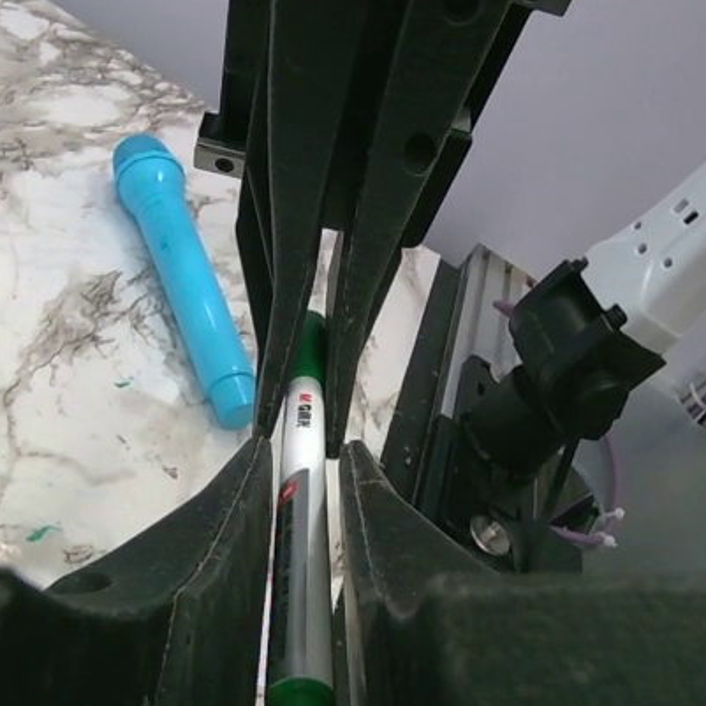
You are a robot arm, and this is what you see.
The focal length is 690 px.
How far does the green cap at 298,705 sit from the gripper fingertips? Roughly is fine. Tell me briefly.
About 0.06 meters.
